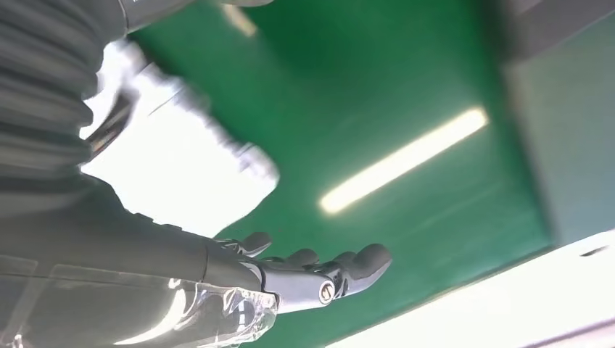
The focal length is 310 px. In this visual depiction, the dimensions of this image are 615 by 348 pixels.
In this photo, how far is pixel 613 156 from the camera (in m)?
0.400

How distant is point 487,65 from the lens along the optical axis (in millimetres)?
339

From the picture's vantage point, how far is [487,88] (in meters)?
0.354
